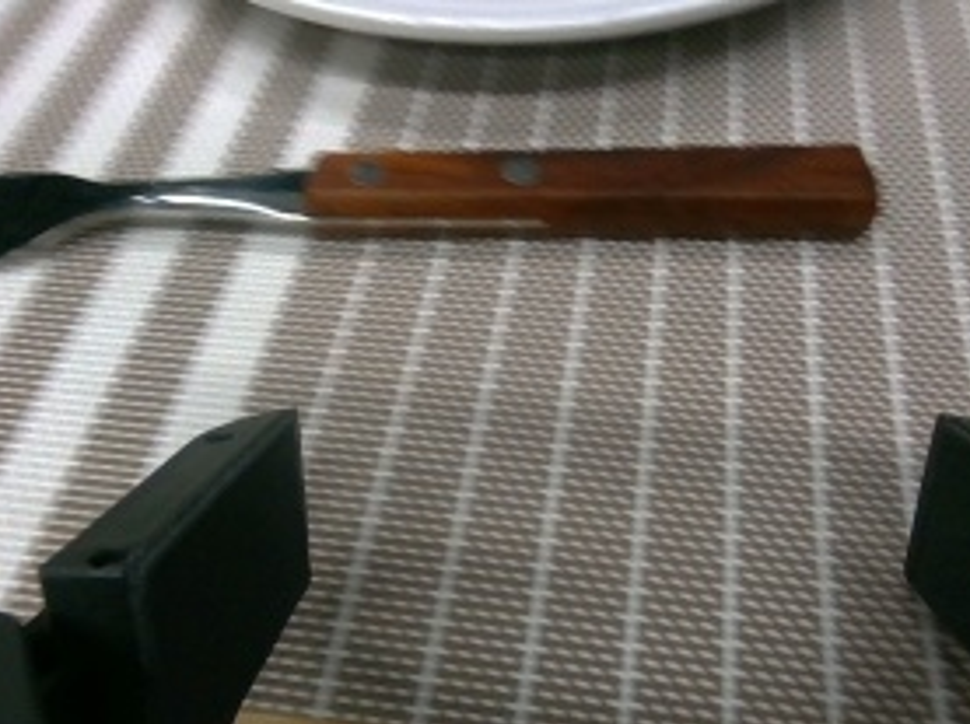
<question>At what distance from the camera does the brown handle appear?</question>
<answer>129 mm</answer>
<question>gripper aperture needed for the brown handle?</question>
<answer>14 mm</answer>
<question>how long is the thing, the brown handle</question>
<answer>98 mm</answer>
